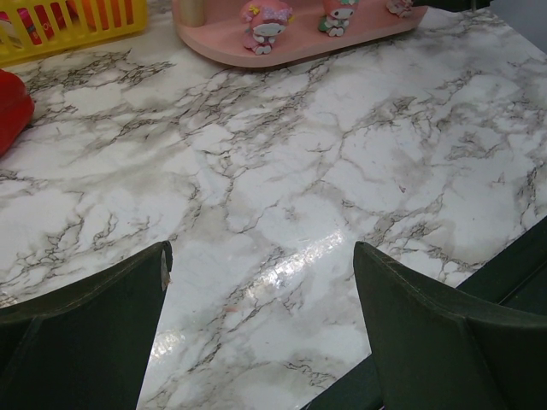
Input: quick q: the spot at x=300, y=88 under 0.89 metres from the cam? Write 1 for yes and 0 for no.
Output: 1
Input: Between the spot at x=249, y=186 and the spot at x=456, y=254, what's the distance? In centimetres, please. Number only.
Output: 21.8
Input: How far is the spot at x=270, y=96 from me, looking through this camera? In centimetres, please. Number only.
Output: 39.6
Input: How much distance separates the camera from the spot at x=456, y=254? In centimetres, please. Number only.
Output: 33.4
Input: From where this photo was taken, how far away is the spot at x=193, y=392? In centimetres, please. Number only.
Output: 24.4
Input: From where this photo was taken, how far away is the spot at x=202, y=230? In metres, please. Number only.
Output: 0.304
